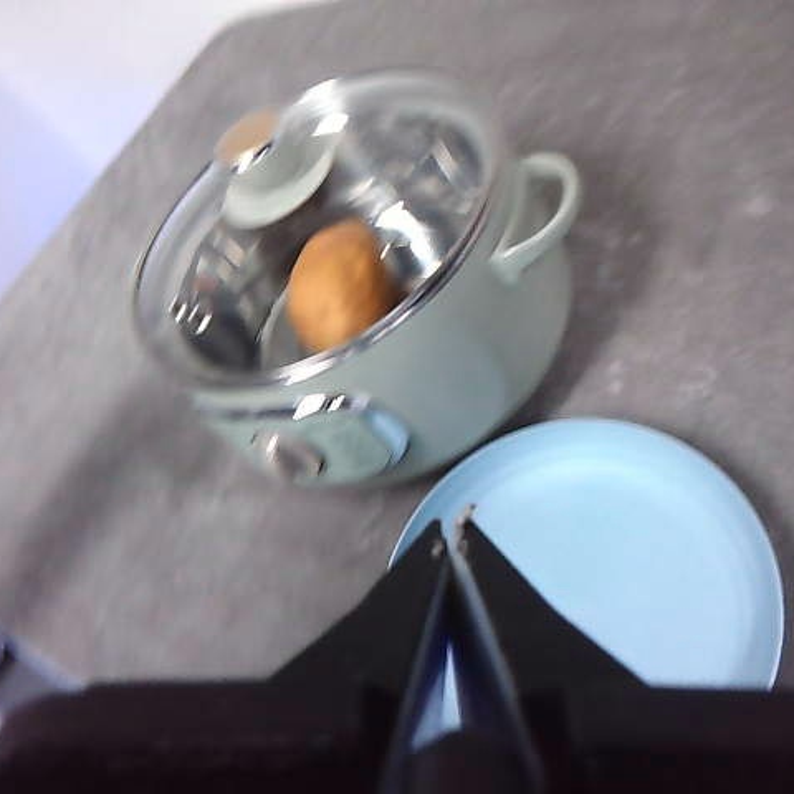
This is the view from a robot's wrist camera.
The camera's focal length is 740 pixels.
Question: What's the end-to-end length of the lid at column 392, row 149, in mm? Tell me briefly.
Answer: Around 226mm long.

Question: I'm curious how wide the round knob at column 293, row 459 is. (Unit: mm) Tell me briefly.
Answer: Around 39mm, I'd say.

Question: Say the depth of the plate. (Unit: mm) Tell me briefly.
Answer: Estimated at 387mm.

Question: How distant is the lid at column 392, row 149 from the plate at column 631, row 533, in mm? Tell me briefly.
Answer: 281mm

